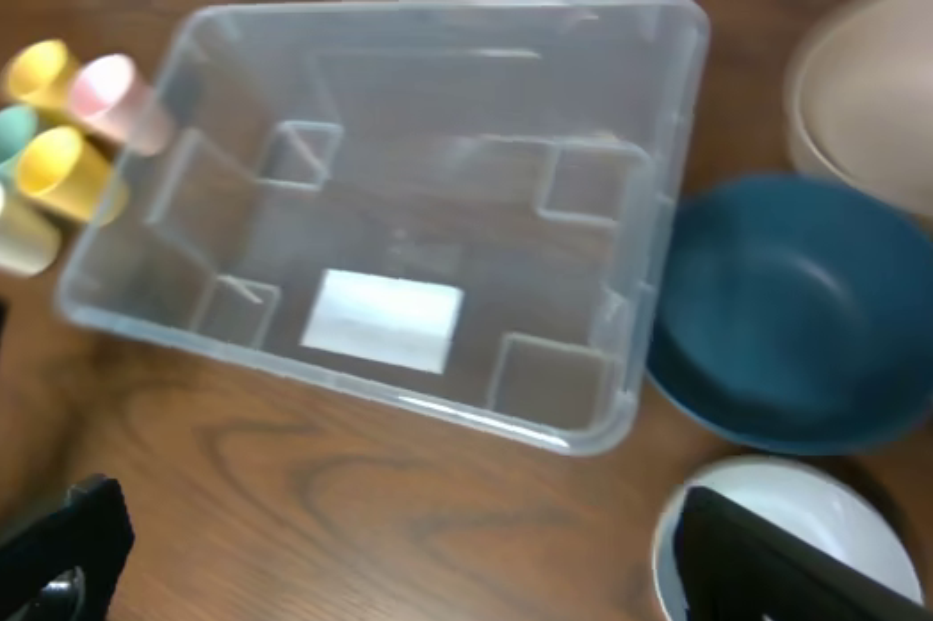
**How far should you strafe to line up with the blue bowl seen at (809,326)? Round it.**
Close to 10 inches to the right.

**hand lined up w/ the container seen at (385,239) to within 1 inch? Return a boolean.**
False

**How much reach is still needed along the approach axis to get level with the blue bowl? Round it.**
Around 10 inches to go.

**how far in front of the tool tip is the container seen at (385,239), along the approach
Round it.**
16 inches more.

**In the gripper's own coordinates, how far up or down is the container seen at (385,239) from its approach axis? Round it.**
It's 3 inches down.

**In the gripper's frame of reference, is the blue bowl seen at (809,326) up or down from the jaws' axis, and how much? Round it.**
It's 3 inches down.

